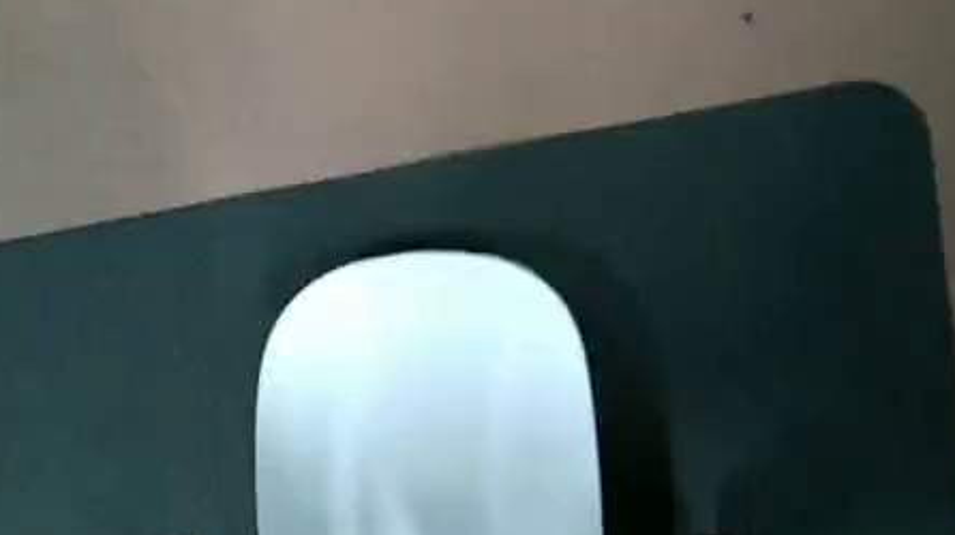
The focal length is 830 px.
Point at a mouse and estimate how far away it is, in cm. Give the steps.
Location: (429, 508)
Edges: (256, 521), (601, 502)
Size in the image = sqrt((601 - 256)^2 + (521 - 502)^2) = 346 px
Physical size: about 6.1 cm
Depth = focal length * physical size / size in the image = 830 * 6.1 / 346 = 14.6 cm
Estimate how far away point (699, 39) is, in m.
0.14
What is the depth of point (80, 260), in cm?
16.2
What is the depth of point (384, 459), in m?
0.14
